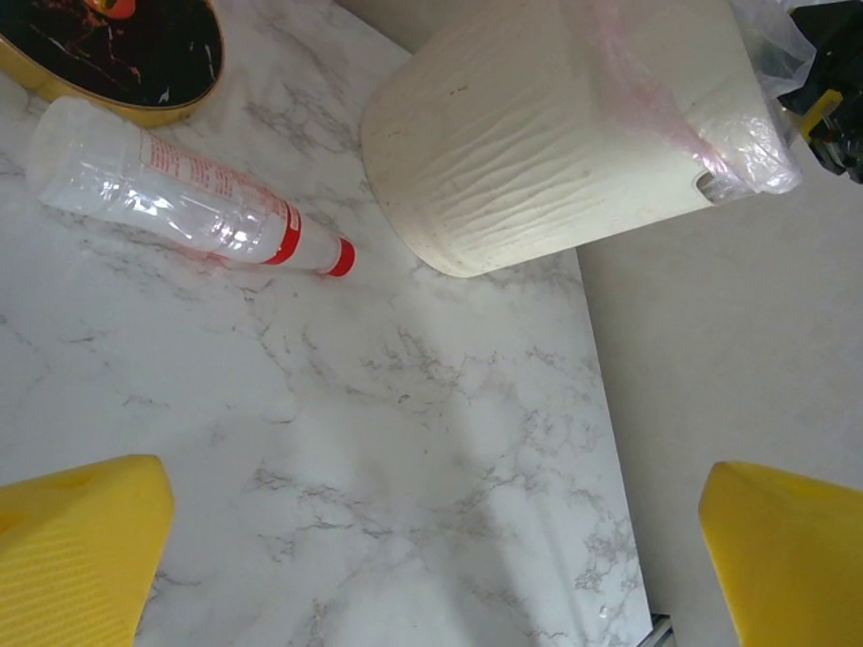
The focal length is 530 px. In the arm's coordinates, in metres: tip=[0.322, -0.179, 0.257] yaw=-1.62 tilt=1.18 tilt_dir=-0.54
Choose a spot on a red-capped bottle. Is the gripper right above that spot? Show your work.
Red-capped bottle: at (177, 189)
Spot straight below the gripper: (39, 526)
Offset right in the image: about 0.003 m
Offset up in the image: about 0.169 m
Image right, in the arm's axes = (cos(yaw), sin(yaw)) = (cos(-1.62), sin(-1.62)) = (-0.049, -0.999)
Image up, in the arm's axes = (-sin(yaw), cos(yaw)) = (0.999, -0.049)
Move = offset right * image right + offset up * image up = 0.003 * (-0.049, -0.999) + 0.169 * (0.999, -0.049) = (0.169, -0.011) m
New position = tip + move = (0.322, -0.179) + (0.169, -0.011) = (0.491, -0.190) m
Length of the move = sqrt(0.169^2 + (-0.011)^2) = 0.169 m
Lined up (within 0.02 m)? 0.169 >= 0.02, so no
